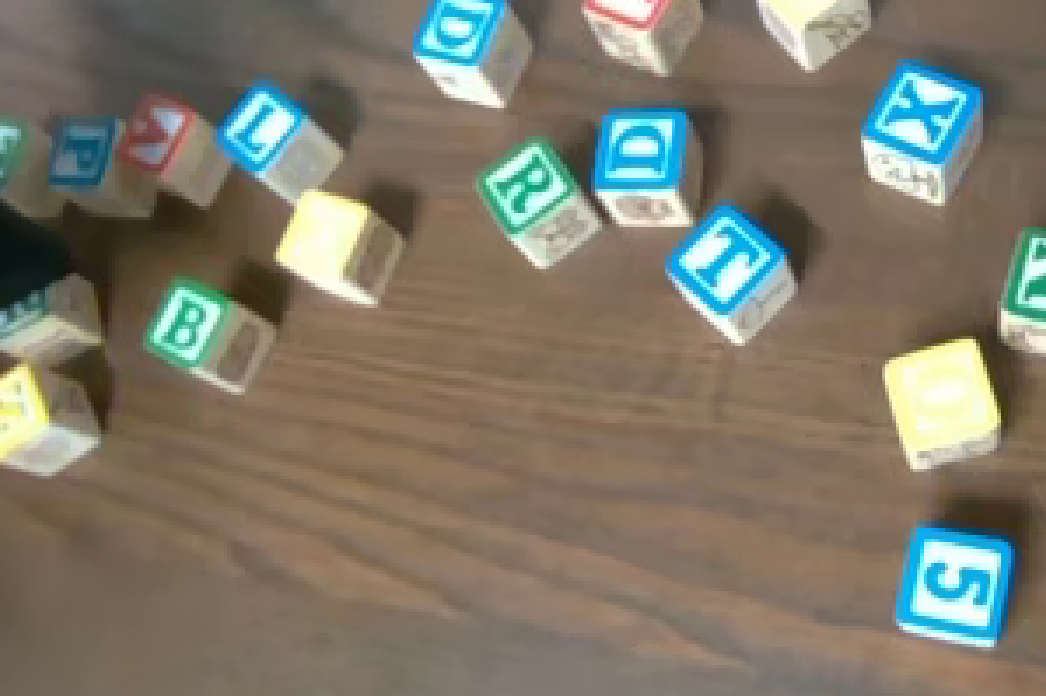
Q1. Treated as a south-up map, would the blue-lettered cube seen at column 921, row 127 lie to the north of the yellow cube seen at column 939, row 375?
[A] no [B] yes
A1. A

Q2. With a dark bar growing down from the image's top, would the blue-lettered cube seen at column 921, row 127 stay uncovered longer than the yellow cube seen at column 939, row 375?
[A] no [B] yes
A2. A

